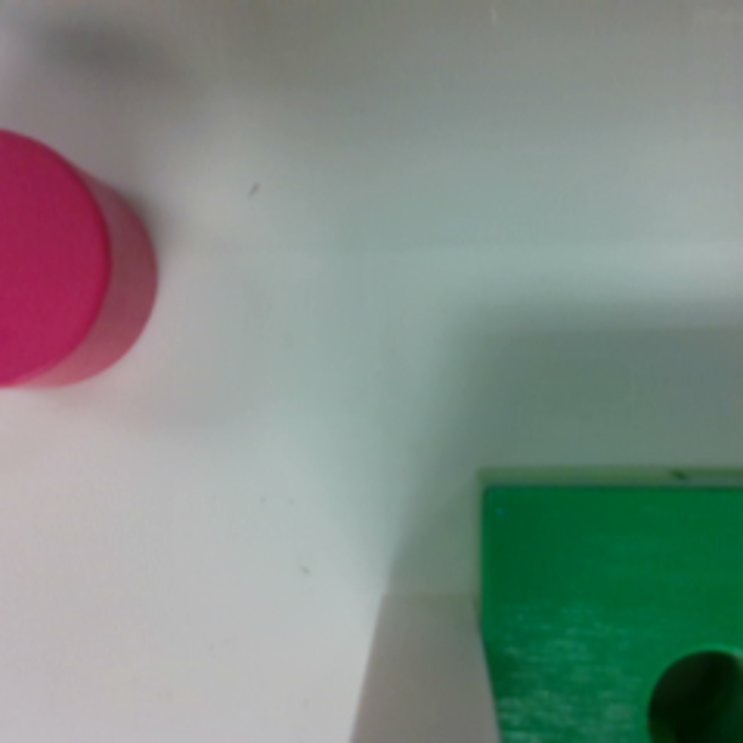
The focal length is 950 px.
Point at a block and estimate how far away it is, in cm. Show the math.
Location: (57, 261)
Opposite edges: (58, 153), (58, 385)
Apparent span = 385 - 153 = 232 px
Actual span ≈ 3.1 cm
Depth = focal length * actual span / apparent span = 950 * 3.1 / 232 = 12.7 cm
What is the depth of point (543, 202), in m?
0.152
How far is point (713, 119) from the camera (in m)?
0.154
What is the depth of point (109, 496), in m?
0.149
